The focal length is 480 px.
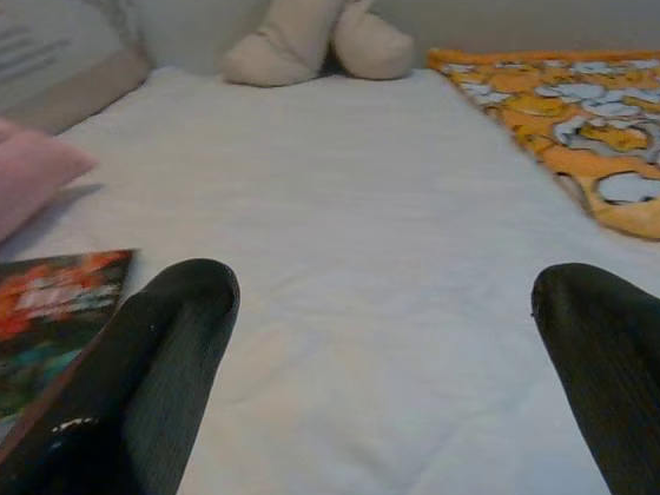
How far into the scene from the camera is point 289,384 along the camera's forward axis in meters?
0.35

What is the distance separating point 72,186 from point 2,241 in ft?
0.54

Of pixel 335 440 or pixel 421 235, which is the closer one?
pixel 335 440

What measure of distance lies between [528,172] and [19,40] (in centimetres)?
83.9

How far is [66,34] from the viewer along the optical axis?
2.988ft

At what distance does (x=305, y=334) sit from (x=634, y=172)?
52.3 cm

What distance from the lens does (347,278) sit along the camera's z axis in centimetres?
46.0

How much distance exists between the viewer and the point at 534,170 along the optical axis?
0.67m

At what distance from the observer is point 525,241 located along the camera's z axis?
514 mm

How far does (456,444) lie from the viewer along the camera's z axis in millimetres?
309

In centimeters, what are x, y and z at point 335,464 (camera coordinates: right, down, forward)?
(0.4, 13.6, 30.2)

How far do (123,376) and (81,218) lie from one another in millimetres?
562

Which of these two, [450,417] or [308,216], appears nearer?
[450,417]

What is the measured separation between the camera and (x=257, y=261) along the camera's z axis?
48.6 cm

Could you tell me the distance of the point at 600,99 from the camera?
3.057ft

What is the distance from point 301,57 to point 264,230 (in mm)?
719

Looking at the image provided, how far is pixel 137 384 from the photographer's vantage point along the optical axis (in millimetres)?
62

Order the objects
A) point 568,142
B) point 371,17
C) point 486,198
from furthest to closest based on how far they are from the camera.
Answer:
point 371,17, point 568,142, point 486,198

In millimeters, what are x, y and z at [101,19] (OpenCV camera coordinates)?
(-491, -493, 1038)

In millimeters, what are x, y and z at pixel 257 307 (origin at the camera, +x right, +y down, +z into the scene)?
(-62, 52, 421)

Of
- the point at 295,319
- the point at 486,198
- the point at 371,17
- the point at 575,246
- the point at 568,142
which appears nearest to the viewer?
the point at 295,319

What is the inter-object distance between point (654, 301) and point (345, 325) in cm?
33.4

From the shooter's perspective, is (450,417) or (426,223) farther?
(426,223)
